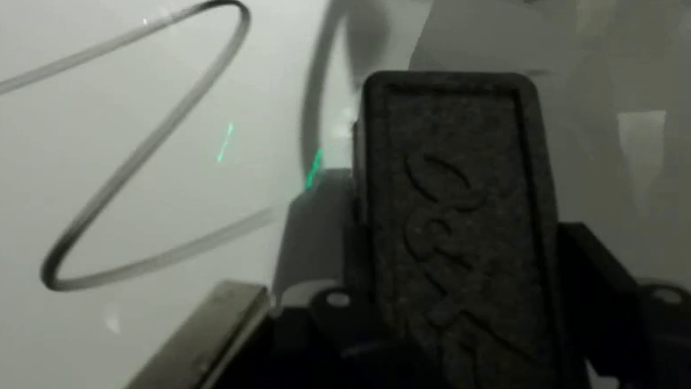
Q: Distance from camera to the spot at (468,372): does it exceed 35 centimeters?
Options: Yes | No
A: No
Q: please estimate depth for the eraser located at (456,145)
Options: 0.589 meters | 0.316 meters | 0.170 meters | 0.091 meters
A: 0.170 meters
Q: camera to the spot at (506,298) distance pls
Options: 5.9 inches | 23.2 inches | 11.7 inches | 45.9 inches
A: 5.9 inches
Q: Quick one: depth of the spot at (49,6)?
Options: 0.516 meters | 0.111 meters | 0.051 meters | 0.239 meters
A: 0.239 meters
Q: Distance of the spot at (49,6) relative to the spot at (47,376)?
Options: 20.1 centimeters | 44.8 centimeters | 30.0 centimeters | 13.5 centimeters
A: 13.5 centimeters
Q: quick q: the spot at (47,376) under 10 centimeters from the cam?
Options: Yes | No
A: No
